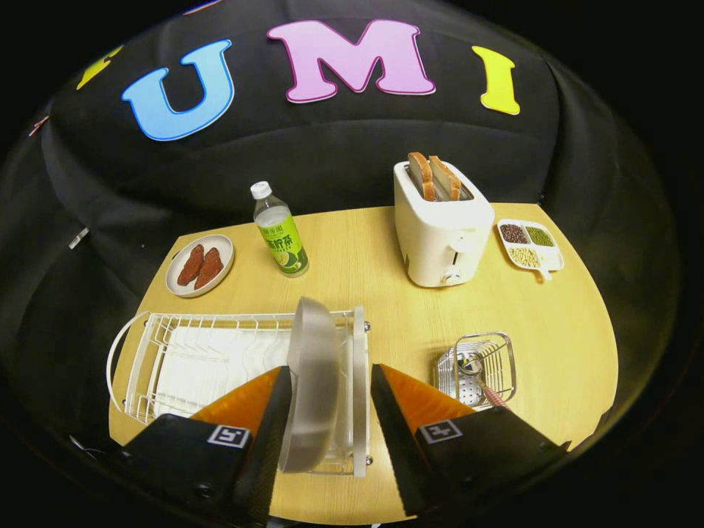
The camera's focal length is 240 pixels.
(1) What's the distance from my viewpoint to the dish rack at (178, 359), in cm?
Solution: Roughly 32.6cm from the viewpoint.
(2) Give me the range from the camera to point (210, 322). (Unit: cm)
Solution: The depth is 38.3cm.
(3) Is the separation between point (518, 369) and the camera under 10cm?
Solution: no
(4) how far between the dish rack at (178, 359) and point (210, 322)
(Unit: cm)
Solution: Straight line: 11.2cm.
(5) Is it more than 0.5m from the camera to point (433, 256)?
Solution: no
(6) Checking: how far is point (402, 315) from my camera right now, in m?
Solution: I'd estimate 0.373m.
